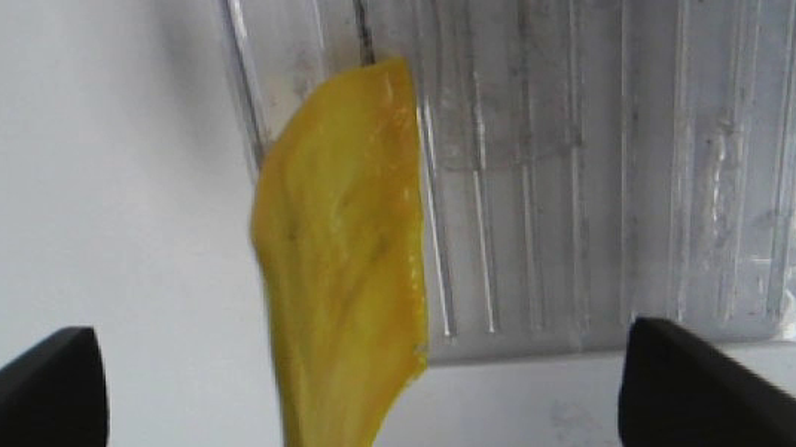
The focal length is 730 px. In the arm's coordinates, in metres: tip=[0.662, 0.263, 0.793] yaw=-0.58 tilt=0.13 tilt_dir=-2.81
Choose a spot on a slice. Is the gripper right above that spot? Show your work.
Slice: pixel (336, 215)
Going straight down, the gripper lands at: (374, 239)
Gap right in the image ≈ -0.008 m
Gap up in the image ≈ 0.010 m
Image right, in the arm's axes = (cos(yaw), sin(yaw)) = (cos(-0.58), sin(-0.58)) = (0.836, -0.548)
Image up, in the arm's axes = (-sin(yaw), cos(yaw)) = (0.548, 0.836)
Move = gap right * image right + gap up * image up = -0.008 * (0.836, -0.548) + 0.010 * (0.548, 0.836) = (-0.001, 0.013) m
New position = tip + move = (0.662, 0.263) + (-0.001, 0.013) = (0.661, 0.276) m
Distance to move = sqrt((-0.001)^2 + 0.013^2) = 0.013 m
Lined up (within 0.02 m)? 0.013 < 0.02, so yes
